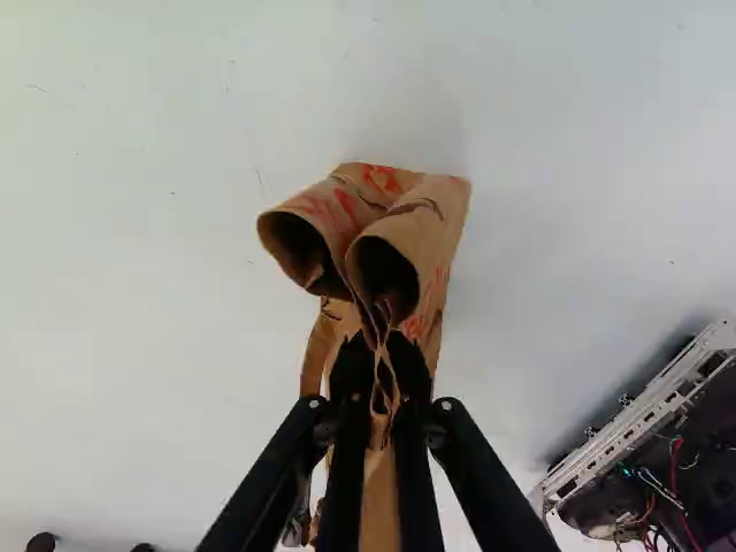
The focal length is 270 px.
Depth reading at the spot at pixel (85,132)?
Answer: Approximately 36.5 cm
What's the distance to the spot at pixel (457,386) from the camera position?
Answer: Approximately 56.1 cm
From the camera's point of view, which is nearer: the spot at pixel (553,478) or the spot at pixel (94,305)?
Answer: The spot at pixel (94,305)
So which is further, the spot at pixel (99,161) or the spot at pixel (562,344)?
Answer: The spot at pixel (562,344)
The spot at pixel (125,377) is how far from the camera?
Answer: Approximately 55.9 cm
Could you work out the distance between the spot at pixel (553,478) and the spot at pixel (94,305)?
Answer: Approximately 97.5 cm
